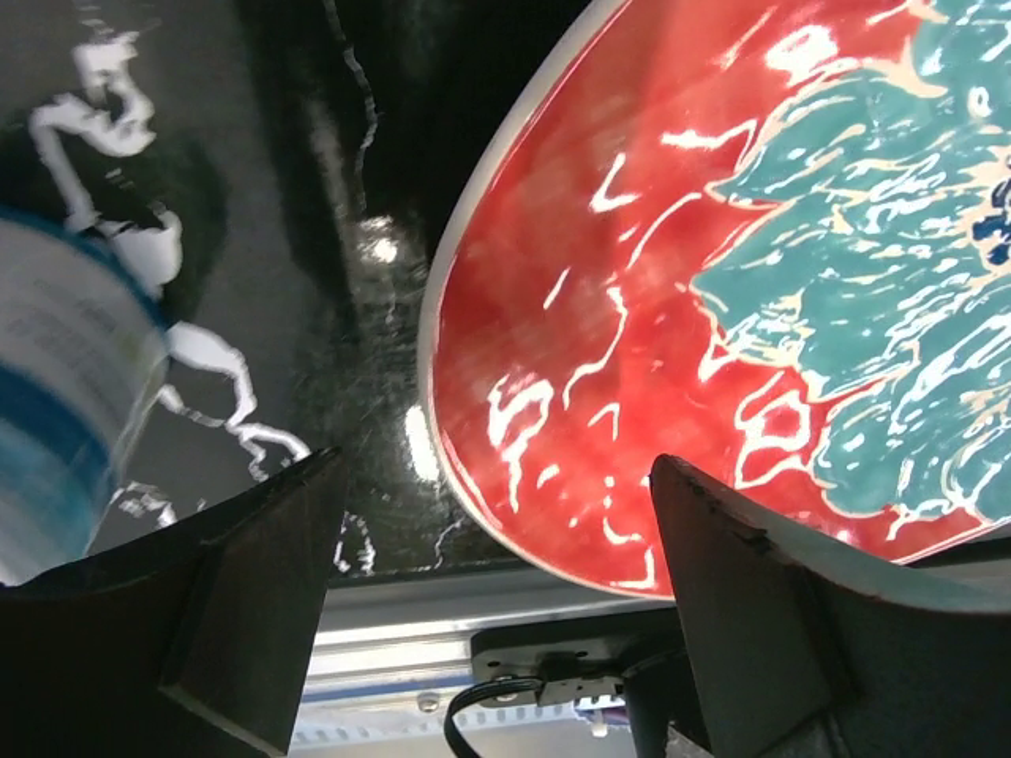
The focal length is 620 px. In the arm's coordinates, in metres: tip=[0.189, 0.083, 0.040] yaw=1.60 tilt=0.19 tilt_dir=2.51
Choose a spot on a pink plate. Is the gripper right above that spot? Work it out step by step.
Pink plate: at (724, 245)
Spot straight below the gripper: (496, 442)
Error right in the picture ≈ 0.051 m
Error up in the picture ≈ 0.047 m
Picture right, in the arm's axes = (cos(yaw), sin(yaw)) = (cos(1.60), sin(1.60)) = (-0.029, 1.000)
Picture up, in the arm's axes = (-sin(yaw), cos(yaw)) = (-1.000, -0.029)
Move = error right × picture right + error up × picture up = 0.051 × (-0.029, 1.000) + 0.047 × (-1.000, -0.029) = (-0.048, 0.050) m
New position = tip + move = (0.189, 0.083) + (-0.048, 0.050) = (0.141, 0.133) m
Length of the move = √((-0.048)² + 0.050²) = 0.069 m
Lined up (within 0.02 m)? 0.069 ≥ 0.02, so no
